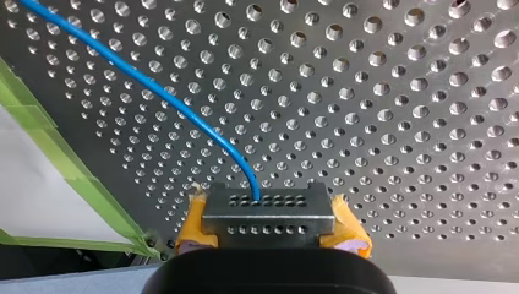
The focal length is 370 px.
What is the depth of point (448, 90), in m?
0.21
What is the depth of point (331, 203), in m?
0.12
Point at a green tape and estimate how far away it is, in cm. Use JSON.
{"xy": [18, 101], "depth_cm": 31.1}
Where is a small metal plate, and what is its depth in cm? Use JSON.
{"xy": [282, 222], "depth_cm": 11.0}
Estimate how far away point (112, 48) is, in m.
0.25
